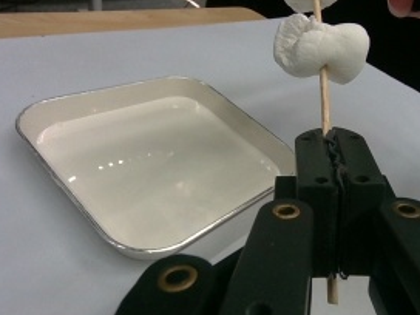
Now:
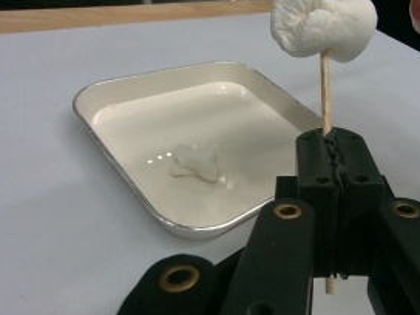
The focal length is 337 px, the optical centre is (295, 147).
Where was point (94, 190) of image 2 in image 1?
[40, 215]
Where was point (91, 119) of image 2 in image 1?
[36, 139]
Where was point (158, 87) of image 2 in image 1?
[108, 103]
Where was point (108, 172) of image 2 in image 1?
[55, 195]
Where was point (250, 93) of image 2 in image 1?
[204, 108]
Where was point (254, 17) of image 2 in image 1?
[210, 28]
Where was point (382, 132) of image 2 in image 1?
hidden
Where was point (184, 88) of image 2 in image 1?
[136, 104]
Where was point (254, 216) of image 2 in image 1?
[206, 234]
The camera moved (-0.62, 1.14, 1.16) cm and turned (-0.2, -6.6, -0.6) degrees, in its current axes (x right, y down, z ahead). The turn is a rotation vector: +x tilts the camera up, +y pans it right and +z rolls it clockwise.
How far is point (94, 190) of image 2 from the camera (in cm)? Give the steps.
Same point in image 1: (40, 215)
Lens distortion: small
Corrected for the turn = (40, 215) rotated by (0.2, 6.6, 0.6) degrees = (96, 206)
Disparity in y = 206 − 190 = 16 px
Pixels from centre = 206 − 147 = 59 px
Depth = (focal length × move down − pixels from centre × move ahead) / disparity = (337 × 1.14 − 59 × 1.16) / 16 = (384.18 − 68.44) / 16 = 315.74 / 16 = 19.7 cm
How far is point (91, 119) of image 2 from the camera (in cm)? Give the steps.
Same point in image 1: (36, 139)
Lens distortion: small
Corrected for the turn = (36, 139) rotated by (0.2, 6.6, 0.6) degrees = (93, 136)
Disparity in y = 136 − 119 = 17 px
Pixels from centre = 136 − 147 = -11 px
Depth = (focal length × move down − pixels from centre × move ahead) / disparity = (337 × 1.14 − (-11) × 1.16) / 17 = (384.18 − (-12.76)) / 17 = 396.94 / 17 = 23.3 cm
